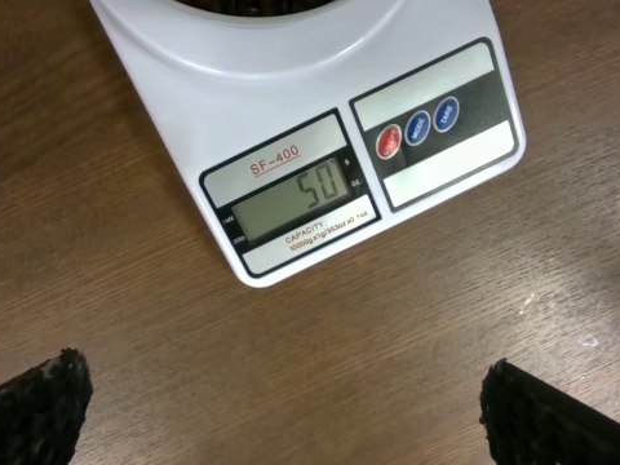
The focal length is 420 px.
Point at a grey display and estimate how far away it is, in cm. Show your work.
Pixel: (311, 189)
Opposite edges: (240, 224), (342, 176)
Size in the image = √((342 − 240)² + (224 − 176)²) = 113 px
True size ≈ 5.1 cm
Distance = focal length × true size ÷ size in the image = 420 × 5.1 ÷ 113 = 19.0 cm
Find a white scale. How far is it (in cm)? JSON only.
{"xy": [335, 111], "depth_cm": 18.1}
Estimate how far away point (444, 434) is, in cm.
23.8
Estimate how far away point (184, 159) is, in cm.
17.9
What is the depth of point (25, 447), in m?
0.08
